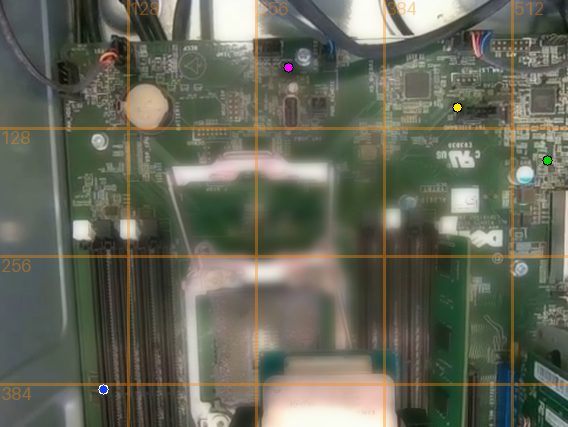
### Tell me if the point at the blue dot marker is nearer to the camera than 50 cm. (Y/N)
Y.

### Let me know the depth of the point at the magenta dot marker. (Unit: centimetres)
21.7 cm.

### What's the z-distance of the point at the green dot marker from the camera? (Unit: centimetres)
21.3 cm.

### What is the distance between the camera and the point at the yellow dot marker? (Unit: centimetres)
21.3 cm.

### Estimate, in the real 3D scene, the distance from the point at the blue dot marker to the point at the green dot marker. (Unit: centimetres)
23.6 cm.

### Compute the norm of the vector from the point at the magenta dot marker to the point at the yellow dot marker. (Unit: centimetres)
7.9 cm.

